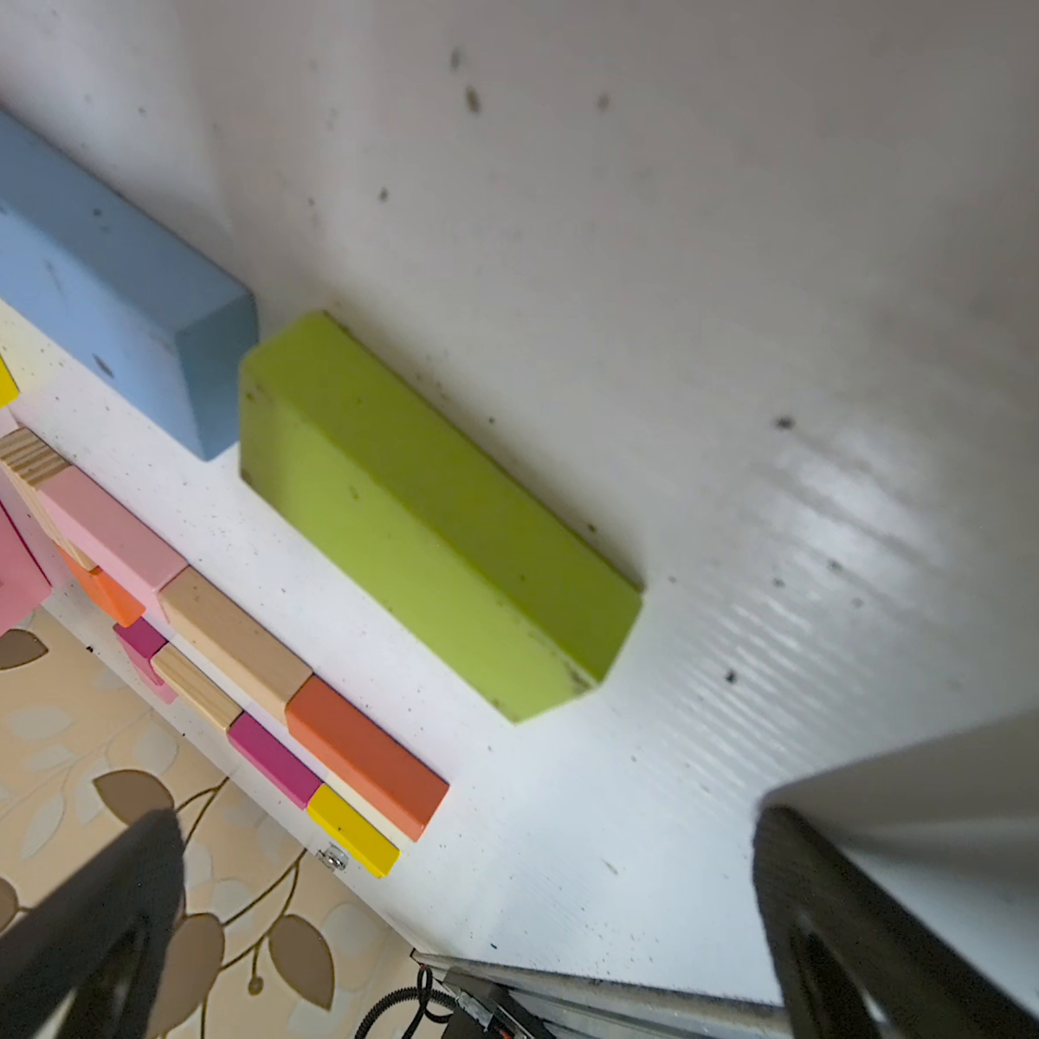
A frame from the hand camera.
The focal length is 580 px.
the blue block @ (103, 279) depth: 0.084 m
length of the green block @ (363, 467): 0.060 m
line length the yellow block @ (340, 820) to the magenta block @ (254, 741): 0.063 m
deeper of the green block @ (363, 467) and the magenta block @ (254, 741): the magenta block
